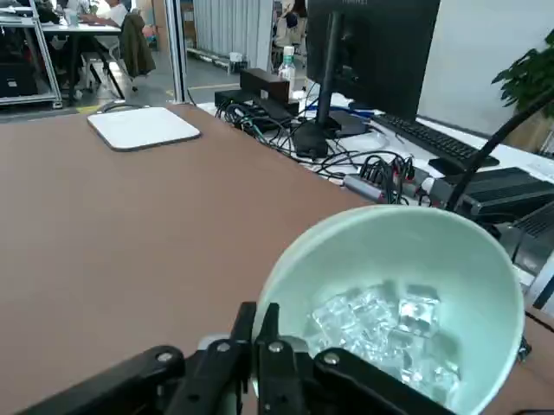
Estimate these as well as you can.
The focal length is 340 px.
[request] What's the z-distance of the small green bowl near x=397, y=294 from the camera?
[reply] 17.3 centimeters
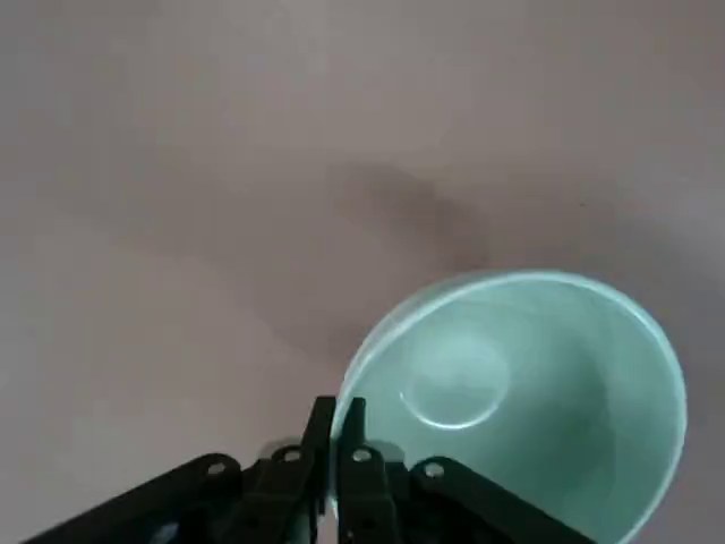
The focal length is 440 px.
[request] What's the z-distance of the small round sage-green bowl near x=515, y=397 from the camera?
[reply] 18.3 centimeters
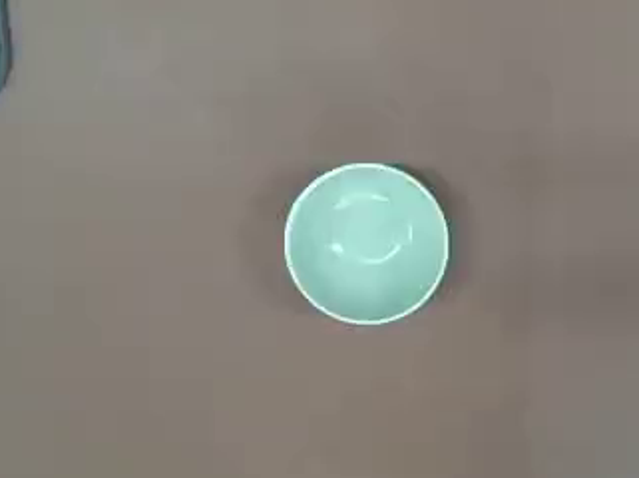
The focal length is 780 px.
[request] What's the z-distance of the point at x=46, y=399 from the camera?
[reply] 67.5 centimeters
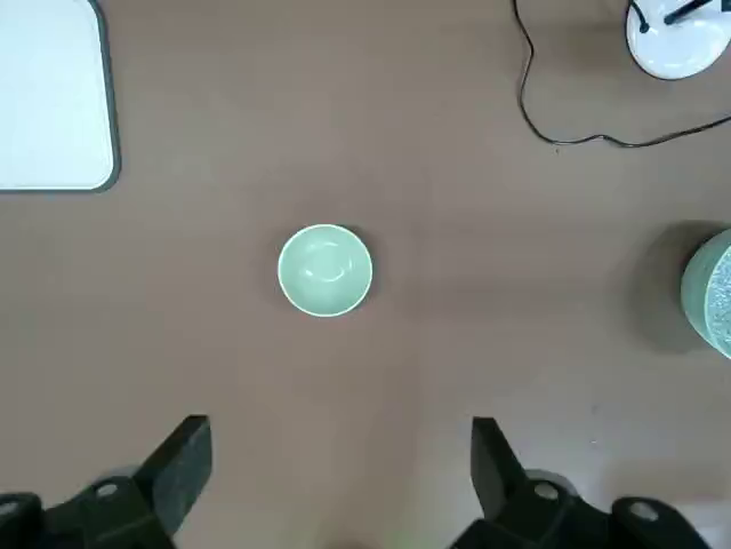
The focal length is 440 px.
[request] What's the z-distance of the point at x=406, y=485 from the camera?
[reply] 69.2 centimeters
